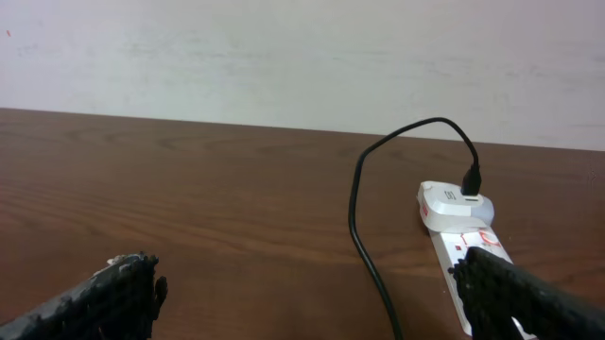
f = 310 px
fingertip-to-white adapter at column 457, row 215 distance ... 28.5 centimetres
